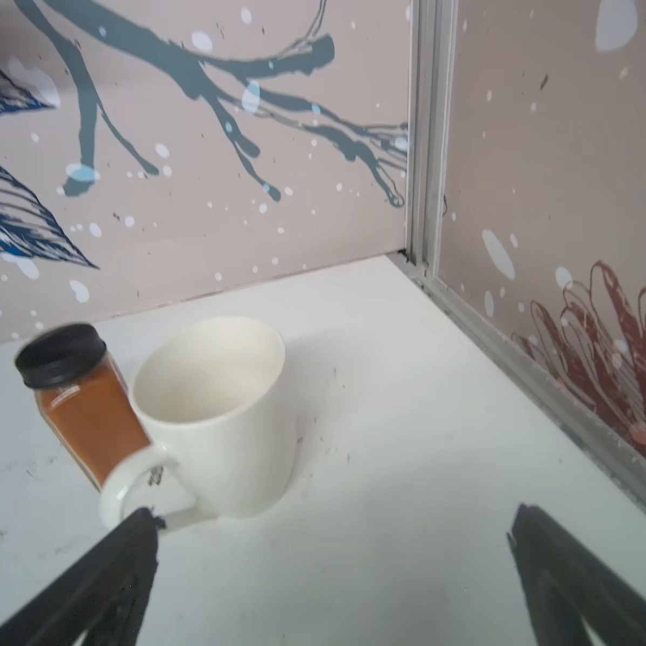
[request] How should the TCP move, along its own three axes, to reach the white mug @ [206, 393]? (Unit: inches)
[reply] left 3 inches, down 2 inches, forward 5 inches
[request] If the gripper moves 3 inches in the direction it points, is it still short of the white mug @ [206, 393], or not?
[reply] yes
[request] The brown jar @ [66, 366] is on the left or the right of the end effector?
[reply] left
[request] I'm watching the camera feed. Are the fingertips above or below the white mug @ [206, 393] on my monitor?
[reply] below
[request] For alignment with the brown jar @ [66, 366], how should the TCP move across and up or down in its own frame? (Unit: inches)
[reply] left 6 inches, down 1 inch
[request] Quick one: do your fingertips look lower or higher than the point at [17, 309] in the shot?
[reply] lower
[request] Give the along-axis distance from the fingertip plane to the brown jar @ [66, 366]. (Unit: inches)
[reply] 4 inches
